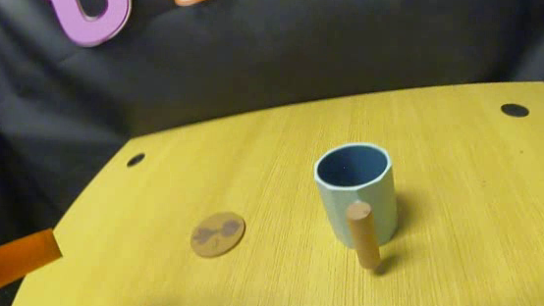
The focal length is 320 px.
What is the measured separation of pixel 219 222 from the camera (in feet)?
1.434

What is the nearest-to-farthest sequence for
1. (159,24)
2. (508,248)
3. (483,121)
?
(508,248)
(483,121)
(159,24)

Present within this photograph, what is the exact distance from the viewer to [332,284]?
288mm

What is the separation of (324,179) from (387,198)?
0.234 ft

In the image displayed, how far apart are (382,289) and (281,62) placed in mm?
558

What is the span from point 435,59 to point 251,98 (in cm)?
42.2

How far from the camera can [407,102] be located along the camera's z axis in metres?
0.599

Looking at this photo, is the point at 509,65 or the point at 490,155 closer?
the point at 490,155

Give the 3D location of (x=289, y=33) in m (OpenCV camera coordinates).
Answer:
(0.022, -0.283, 0.622)

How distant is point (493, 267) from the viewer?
0.228 meters

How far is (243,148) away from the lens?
2.039 feet

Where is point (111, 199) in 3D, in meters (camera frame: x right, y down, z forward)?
(-0.358, 0.099, 0.620)

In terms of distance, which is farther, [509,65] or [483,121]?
[509,65]

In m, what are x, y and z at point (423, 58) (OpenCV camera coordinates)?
(0.303, -0.237, 0.585)

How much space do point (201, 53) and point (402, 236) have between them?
60.5cm

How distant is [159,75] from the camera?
735mm

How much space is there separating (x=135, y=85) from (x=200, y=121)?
0.712 ft

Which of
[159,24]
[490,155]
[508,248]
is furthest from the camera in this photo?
[159,24]

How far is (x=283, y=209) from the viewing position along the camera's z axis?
0.424 m

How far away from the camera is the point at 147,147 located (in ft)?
2.618

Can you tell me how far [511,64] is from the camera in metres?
0.535

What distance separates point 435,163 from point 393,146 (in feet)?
0.278

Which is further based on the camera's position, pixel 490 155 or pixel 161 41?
pixel 161 41
